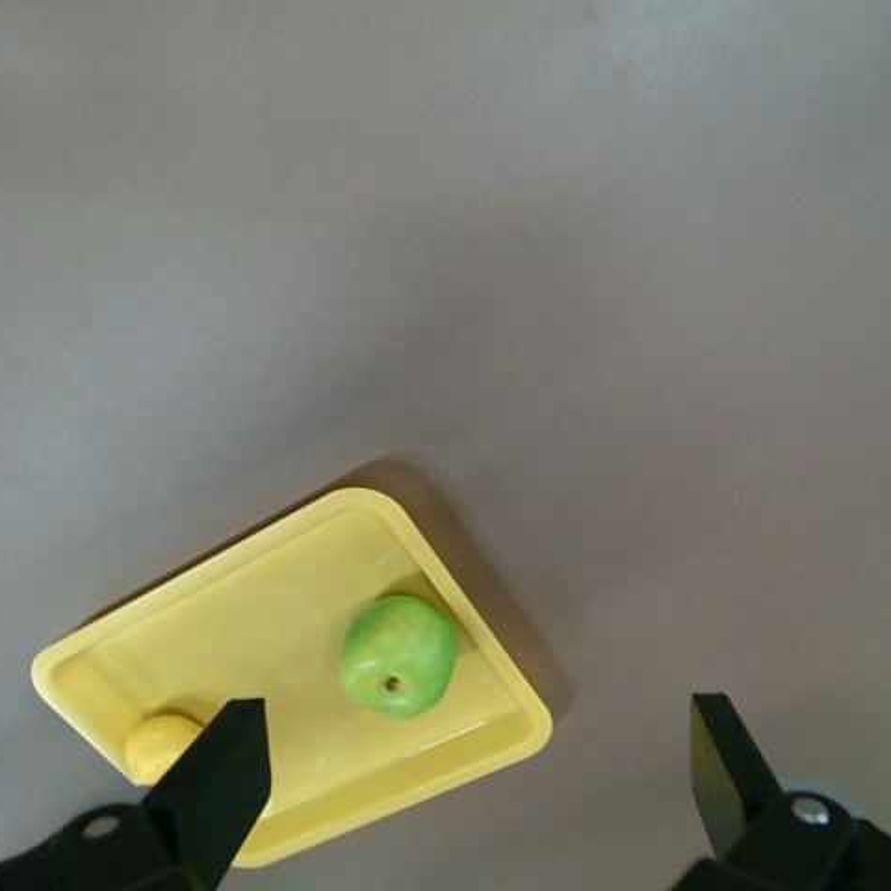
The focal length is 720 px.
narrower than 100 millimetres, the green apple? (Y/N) Y
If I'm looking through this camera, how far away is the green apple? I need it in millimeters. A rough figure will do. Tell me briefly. Roughly 482 millimetres.
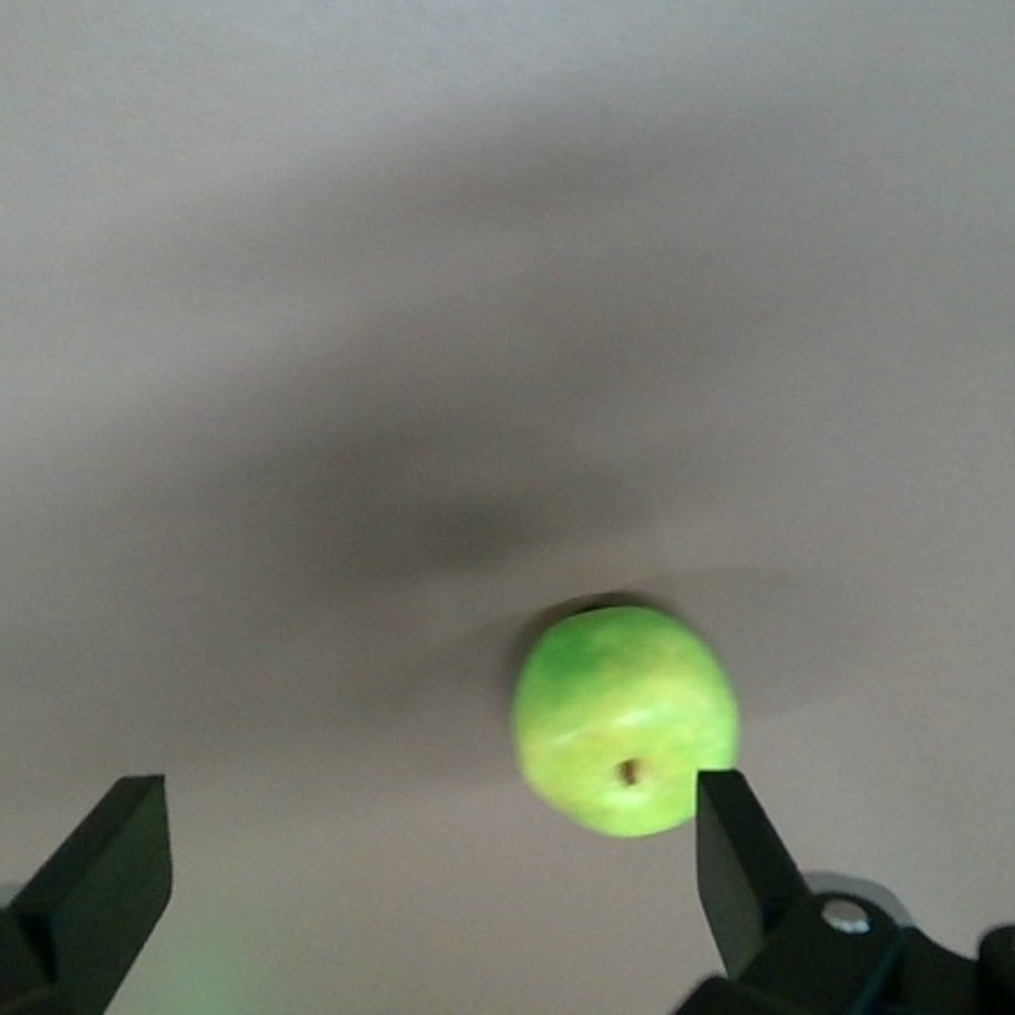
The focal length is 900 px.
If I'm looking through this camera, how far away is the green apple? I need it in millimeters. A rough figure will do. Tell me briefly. Roughly 312 millimetres.
